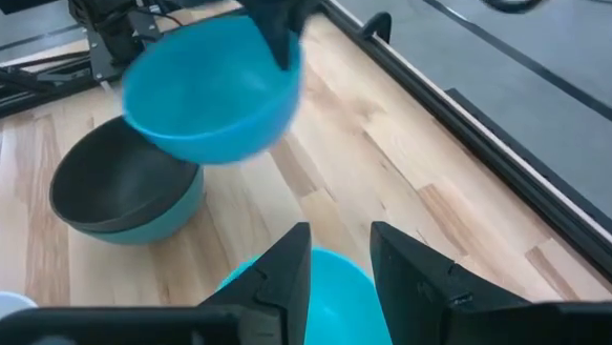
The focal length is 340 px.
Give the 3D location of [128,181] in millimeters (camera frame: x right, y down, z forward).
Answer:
(-206, 10, 394)

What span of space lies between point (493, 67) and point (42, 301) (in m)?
2.178

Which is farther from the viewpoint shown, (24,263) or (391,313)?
(24,263)

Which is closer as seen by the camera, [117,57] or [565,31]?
[117,57]

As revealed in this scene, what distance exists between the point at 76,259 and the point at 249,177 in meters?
0.217

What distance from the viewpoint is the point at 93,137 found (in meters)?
0.381

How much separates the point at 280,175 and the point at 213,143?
7.54 inches

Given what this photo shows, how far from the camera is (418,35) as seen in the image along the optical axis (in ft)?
7.082

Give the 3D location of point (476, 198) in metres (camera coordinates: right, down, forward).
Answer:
(0.197, 0.030, 0.392)

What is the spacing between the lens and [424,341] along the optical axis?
69mm

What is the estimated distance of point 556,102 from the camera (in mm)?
1717

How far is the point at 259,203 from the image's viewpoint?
0.411 meters

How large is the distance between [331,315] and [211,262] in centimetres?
14.5

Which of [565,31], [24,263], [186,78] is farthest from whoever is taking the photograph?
[565,31]

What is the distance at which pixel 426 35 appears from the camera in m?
2.152

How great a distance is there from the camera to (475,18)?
2.235 m

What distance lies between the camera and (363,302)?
0.911 ft

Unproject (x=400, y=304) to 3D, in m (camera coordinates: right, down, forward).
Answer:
(0.023, 0.032, 0.081)

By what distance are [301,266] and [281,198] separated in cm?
33.9

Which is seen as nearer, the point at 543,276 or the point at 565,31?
the point at 543,276

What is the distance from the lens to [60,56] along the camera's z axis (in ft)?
2.051

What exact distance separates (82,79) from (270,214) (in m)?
0.421

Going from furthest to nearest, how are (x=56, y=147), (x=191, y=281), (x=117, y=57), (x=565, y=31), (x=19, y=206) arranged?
(x=565, y=31)
(x=117, y=57)
(x=56, y=147)
(x=19, y=206)
(x=191, y=281)
